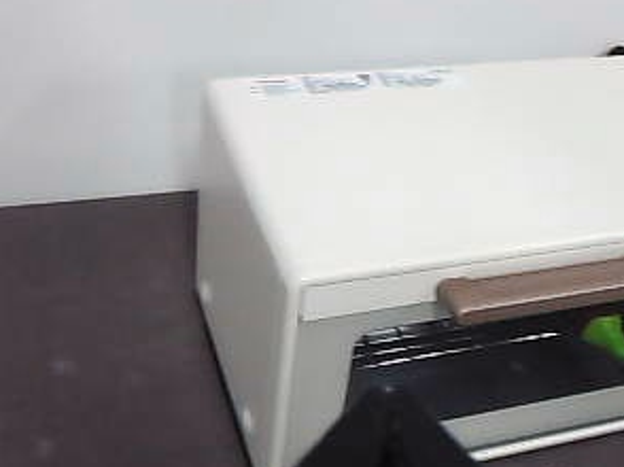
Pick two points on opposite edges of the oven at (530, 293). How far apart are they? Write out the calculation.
Physical size ≈ 26.4 cm
Edges: (494, 64), (555, 443)
Size in pixels = √((555 − 494)² + (443 − 64)²) = 384 px
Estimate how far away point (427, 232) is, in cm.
51.1
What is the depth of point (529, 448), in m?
0.67
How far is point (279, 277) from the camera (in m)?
0.49
